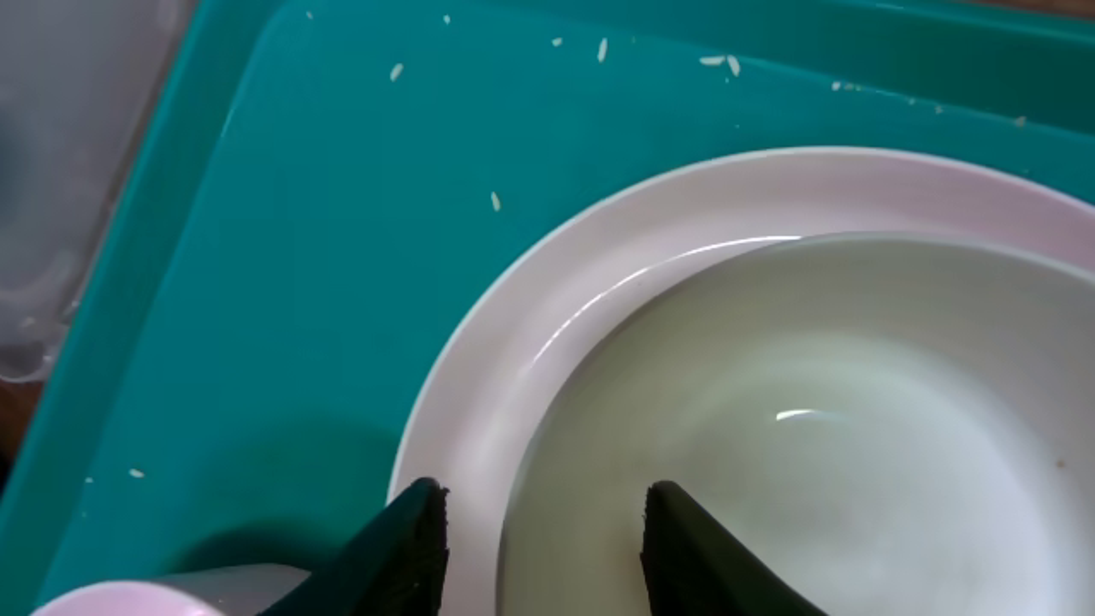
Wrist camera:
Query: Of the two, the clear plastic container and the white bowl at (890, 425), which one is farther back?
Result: The clear plastic container
